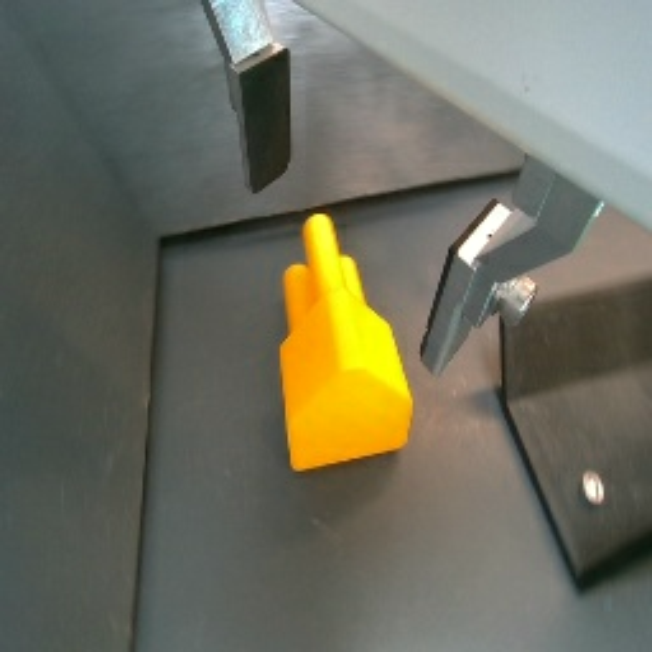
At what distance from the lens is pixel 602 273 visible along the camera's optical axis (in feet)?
0.925

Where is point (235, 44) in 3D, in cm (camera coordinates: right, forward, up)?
(-3.0, 14.1, 7.6)

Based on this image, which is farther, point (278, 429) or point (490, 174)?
point (490, 174)

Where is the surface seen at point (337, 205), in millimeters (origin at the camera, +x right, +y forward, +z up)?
(15, 310, 72)

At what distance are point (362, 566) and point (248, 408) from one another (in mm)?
92

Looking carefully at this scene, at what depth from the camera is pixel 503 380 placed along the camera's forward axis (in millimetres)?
229

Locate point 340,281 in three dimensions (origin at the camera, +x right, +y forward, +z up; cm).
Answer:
(1.2, 21.7, 1.9)

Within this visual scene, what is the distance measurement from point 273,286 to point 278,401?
0.070 meters

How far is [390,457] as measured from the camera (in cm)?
22.2

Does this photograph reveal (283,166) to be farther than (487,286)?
Yes

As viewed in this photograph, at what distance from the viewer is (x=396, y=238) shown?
302 mm

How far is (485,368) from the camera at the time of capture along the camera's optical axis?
24.8 centimetres

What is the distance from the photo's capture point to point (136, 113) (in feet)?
0.932

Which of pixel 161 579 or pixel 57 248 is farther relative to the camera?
pixel 57 248

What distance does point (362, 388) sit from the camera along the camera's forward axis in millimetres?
184

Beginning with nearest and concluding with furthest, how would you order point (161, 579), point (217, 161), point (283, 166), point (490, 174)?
1. point (283, 166)
2. point (161, 579)
3. point (217, 161)
4. point (490, 174)

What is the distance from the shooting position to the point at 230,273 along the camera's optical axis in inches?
11.36

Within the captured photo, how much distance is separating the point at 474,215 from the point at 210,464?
0.240 m

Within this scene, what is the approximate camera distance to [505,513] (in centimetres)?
20.6

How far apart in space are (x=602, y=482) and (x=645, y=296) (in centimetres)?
8.9

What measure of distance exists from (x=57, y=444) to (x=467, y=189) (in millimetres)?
310

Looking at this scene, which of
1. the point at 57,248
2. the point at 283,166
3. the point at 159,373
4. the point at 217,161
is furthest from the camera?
the point at 217,161

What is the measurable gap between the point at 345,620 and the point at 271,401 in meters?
0.097
